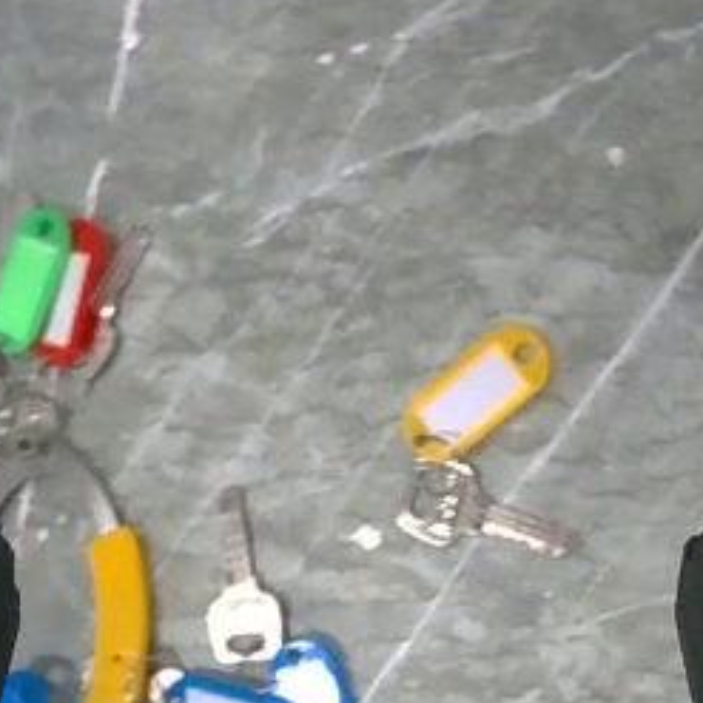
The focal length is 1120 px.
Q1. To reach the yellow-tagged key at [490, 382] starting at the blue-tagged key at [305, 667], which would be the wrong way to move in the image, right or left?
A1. left

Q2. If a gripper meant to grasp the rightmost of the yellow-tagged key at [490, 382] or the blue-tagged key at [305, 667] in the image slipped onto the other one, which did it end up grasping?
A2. the blue-tagged key

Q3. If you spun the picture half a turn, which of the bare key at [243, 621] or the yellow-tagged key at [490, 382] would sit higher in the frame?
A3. the bare key

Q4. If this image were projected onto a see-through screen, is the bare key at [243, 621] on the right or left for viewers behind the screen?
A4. right

